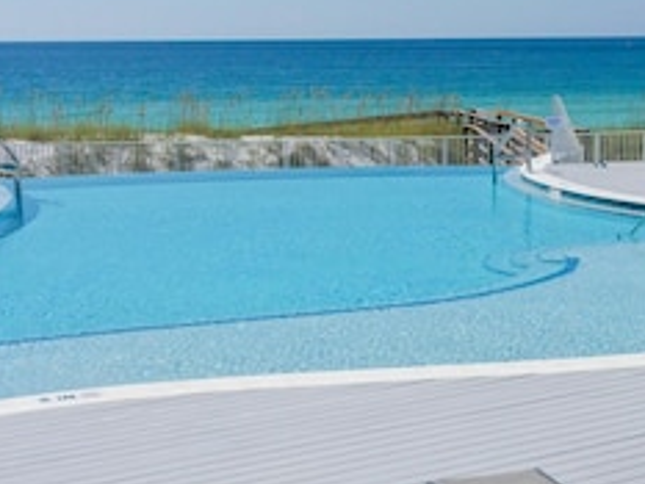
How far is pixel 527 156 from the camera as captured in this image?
71.1ft

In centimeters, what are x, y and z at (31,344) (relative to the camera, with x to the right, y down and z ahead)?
(-209, 75, 909)

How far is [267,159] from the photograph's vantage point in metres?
21.0

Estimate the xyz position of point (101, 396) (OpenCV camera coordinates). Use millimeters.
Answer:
(-1135, 802, 6418)

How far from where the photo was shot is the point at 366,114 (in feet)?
107

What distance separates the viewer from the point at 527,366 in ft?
22.4

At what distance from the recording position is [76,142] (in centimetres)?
2077

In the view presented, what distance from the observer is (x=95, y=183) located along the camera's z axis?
18.9 m

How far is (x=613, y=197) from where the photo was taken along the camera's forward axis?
15121 mm

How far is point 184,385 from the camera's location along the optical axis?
21.8ft

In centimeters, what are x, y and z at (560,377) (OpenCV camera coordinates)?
(127, 72, 653)

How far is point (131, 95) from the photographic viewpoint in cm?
6329
